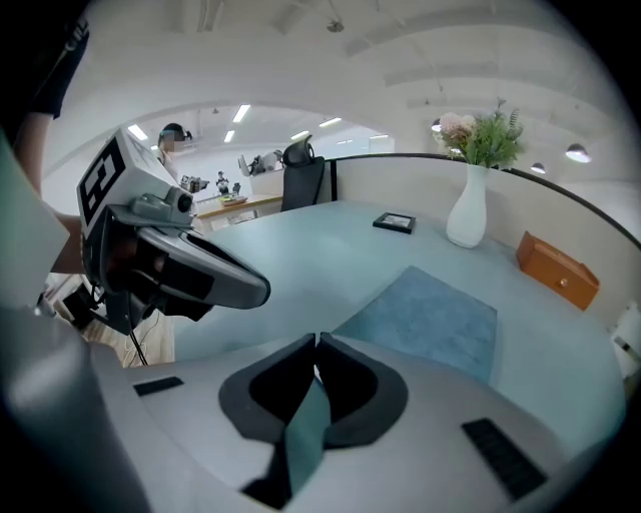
As for the book located at (431, 320) and pixel (376, 163), the farther away is pixel (376, 163).
Comparing pixel (266, 188) with pixel (182, 251), the nearer to the camera is pixel (182, 251).
From the viewpoint of this photo, pixel (335, 295) is 20.5 cm away.
The Euclidean distance from pixel (378, 334) to pixel (247, 236) measures 42.1 cm.
Between pixel (460, 250) and pixel (247, 236), the nearer to the camera turns out to be pixel (460, 250).
The depth of pixel (378, 334) is 13.4 cm.
